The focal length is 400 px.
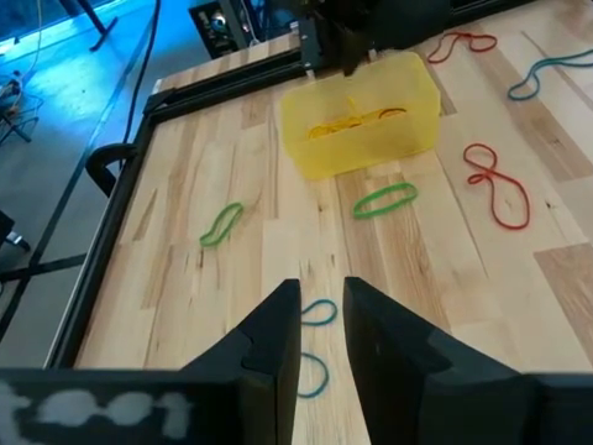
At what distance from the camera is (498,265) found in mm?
368

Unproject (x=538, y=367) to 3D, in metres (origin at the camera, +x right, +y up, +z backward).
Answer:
(0.184, -0.110, -0.304)

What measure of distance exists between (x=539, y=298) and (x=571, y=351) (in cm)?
4.8

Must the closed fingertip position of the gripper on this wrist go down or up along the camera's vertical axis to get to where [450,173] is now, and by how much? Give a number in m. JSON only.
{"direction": "up", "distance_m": 0.075}

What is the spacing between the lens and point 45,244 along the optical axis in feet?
6.909

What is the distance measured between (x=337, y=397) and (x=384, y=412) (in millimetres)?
283

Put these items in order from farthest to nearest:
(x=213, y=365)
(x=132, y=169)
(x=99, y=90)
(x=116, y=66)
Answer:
(x=116, y=66) > (x=99, y=90) > (x=132, y=169) > (x=213, y=365)

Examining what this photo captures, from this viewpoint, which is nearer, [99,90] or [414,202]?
[414,202]

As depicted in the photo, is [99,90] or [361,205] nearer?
[361,205]

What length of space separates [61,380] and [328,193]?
1.532 feet

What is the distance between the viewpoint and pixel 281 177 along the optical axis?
0.544 m

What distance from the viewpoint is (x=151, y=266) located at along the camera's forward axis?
51.0 centimetres

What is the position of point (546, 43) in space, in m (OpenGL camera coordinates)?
(0.344, 0.246, -0.555)

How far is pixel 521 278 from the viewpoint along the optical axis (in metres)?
0.353

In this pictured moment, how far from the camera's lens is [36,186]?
2.567 m

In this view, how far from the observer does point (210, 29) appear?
2.281 metres

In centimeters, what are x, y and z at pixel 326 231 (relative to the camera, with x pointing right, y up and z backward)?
(3.4, -1.1, -45.7)

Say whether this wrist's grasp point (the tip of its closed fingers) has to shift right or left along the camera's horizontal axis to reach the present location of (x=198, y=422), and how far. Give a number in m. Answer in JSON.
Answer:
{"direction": "left", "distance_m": 0.017}

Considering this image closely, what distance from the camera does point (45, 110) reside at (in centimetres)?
339.3

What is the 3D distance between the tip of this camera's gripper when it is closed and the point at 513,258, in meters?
0.320

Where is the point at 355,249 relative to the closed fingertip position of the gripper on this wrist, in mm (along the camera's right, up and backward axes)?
(55, -8, -320)

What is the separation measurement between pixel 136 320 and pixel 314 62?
0.493 metres

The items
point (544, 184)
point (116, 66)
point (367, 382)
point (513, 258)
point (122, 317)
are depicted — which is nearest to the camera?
point (367, 382)

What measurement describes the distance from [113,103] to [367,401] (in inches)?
134.53

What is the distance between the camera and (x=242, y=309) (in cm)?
42.3

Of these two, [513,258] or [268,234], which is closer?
[513,258]

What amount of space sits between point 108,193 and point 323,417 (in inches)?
22.28
